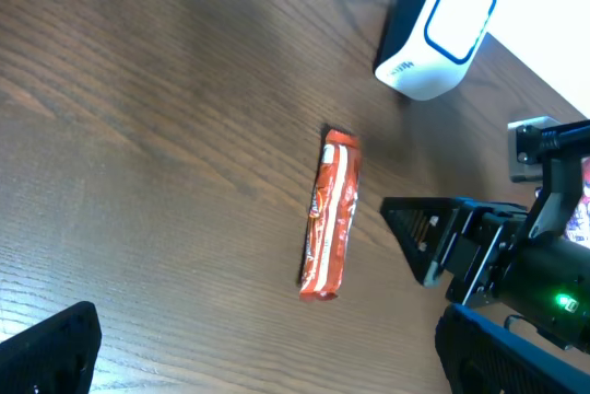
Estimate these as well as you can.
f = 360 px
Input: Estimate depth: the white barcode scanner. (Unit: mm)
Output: 354mm
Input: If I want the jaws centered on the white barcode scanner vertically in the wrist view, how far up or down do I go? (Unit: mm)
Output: up 70mm
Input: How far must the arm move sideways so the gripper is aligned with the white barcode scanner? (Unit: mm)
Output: right 171mm
